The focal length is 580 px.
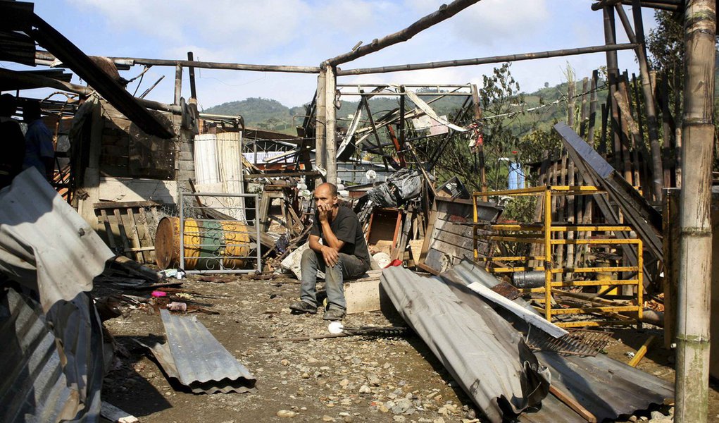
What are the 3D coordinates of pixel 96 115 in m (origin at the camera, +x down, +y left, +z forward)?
(-1.77, 4.84, 10.64)

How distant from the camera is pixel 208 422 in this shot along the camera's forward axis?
363 cm

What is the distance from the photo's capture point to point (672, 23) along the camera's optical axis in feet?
59.7

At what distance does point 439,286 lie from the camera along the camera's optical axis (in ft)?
20.0

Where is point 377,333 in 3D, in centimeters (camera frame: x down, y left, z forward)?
(122, -18, 583)

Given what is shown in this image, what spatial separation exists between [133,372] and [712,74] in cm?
418

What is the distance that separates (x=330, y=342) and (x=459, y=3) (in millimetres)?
4169

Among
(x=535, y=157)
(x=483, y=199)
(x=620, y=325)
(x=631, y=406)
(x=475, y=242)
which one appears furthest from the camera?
(x=535, y=157)

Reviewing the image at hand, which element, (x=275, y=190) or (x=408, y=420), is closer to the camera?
(x=408, y=420)

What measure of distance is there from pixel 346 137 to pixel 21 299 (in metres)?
9.91

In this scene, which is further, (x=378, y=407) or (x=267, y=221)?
(x=267, y=221)

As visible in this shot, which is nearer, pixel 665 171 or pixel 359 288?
pixel 359 288

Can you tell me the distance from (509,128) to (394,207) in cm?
604

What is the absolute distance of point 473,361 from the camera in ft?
13.3

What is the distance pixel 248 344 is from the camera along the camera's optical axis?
5.53m

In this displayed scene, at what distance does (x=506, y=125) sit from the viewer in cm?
1692

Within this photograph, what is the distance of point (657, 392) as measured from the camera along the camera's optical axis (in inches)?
155

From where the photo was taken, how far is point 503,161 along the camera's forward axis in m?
18.7

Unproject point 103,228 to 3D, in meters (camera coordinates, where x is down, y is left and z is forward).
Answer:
(0.31, 4.59, 10.41)

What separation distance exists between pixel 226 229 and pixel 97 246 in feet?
24.0

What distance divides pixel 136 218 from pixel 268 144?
20.4 meters

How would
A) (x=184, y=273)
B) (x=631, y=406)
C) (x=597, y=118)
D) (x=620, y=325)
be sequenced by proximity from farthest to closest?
(x=597, y=118) > (x=184, y=273) > (x=620, y=325) > (x=631, y=406)

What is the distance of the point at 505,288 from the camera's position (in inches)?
232
